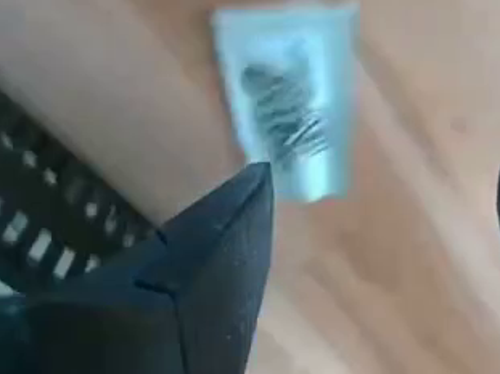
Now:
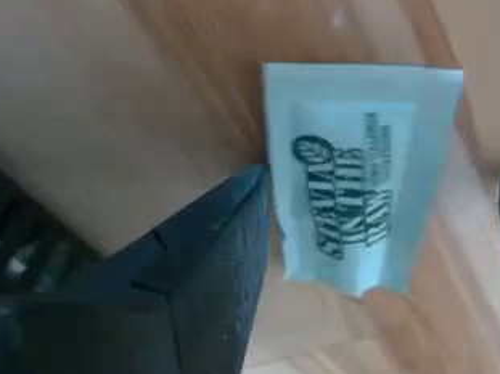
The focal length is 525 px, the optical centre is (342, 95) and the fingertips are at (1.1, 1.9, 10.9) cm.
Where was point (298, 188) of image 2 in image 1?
[252, 113]
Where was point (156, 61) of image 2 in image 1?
[136, 21]
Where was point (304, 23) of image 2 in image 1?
out of view
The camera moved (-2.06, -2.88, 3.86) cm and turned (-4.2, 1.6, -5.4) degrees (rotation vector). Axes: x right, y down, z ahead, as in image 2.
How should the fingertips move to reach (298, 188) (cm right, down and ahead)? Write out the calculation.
In image 1: (252, 113)
Lens distortion: small
Corrected for the turn = (252, 113) rotated by (4.2, -1.6, 5.4) degrees = (237, 65)
Parallax in y = 65 - 188 = -123 px
Pixels from centre = 65 - 95 = -30 px
Depth = (focal length · move down - pixels from centre · move ahead) / parallax = (525 · (-2.88) - (-30) · 3.86) / (-123) = (-1512 - (-115.8)) / (-123) = -1396.2 / (-123) = 11.4 cm
Right of the camera = (x - centre x) · depth / focal length = (298 - 342) · 11.4 / 525 = -1.0 cm
Down from the camera = (y - centre y) · depth / focal length = (188 - 95) · 11.4 / 525 = 2.0 cm
From the fingertips = (right, down, depth) - fingertips = (-1.0, 2.0, 11.4) - (1.1, 1.9, 10.9) = (-2.1, 0.1, 0.5) cm
Between the fingers? maybe
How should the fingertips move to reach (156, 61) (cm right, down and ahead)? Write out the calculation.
In image 1: (136, 21)
Lens distortion: small
Corrected for the turn = (136, 21) rotated by (4.2, -1.6, 5.4) degrees = (126, -40)
Parallax in y = -40 - 61 = -101 px
Pixels from centre = -40 - 95 = -135 px
Depth = (focal length · move down - pixels from centre · move ahead) / parallax = (525 · (-2.88) - (-135) · 3.86) / (-101) = (-1512 - (-521.1)) / (-101) = -990.9 / (-101) = 9.8 cm
Right of the camera = (x - centre x) · depth / focal length = (156 - 342) · 9.8 / 525 = -3.5 cm
Down from the camera = (y - centre y) · depth / focal length = (61 - 95) · 9.8 / 525 = -0.6 cm
From the fingertips = (right, down, depth) - fingertips = (-3.5, -0.6, 9.8) - (1.1, 1.9, 10.9) = (-4.6, -2.5, -1.1) cm
Between the fingers? no
